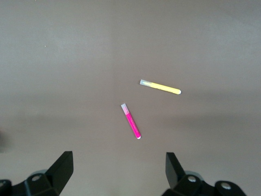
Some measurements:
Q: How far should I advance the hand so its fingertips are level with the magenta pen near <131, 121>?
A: I'd say 14.3 inches.
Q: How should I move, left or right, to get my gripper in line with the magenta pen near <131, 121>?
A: Should be right.
